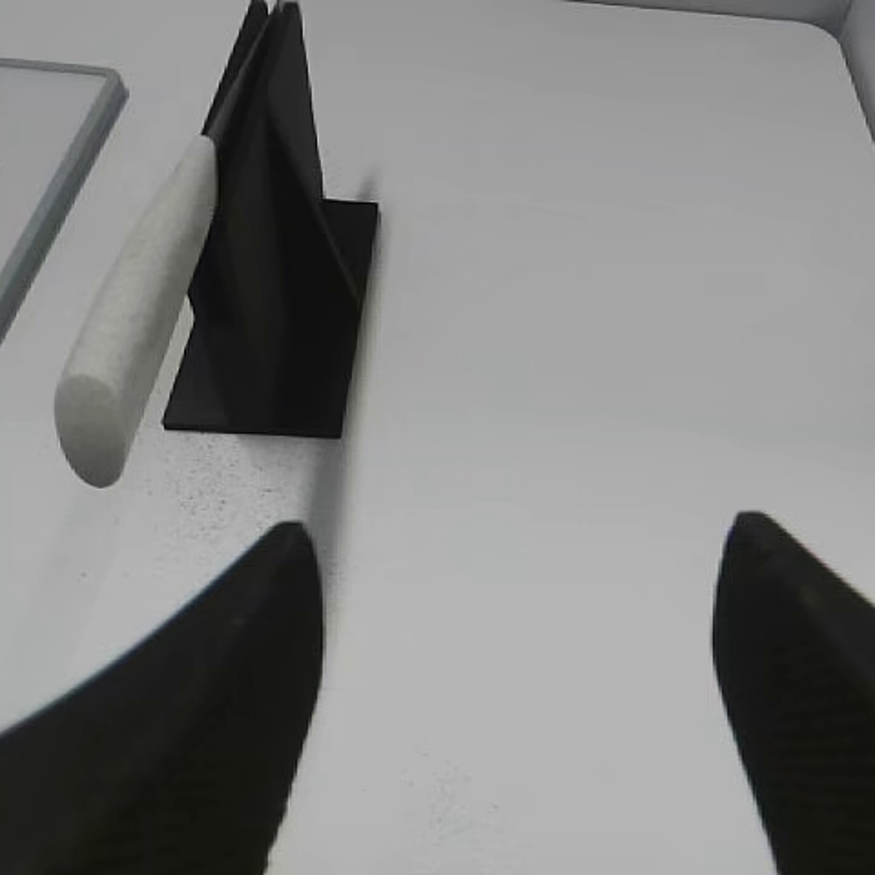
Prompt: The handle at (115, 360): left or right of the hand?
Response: To center on the handle at (115, 360), the arm must translate left.

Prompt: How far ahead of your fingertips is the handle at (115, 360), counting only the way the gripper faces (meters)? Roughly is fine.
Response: Along the gripper's pointing direction, the handle at (115, 360) lies ahead of the fingertips by 0.13 meters.

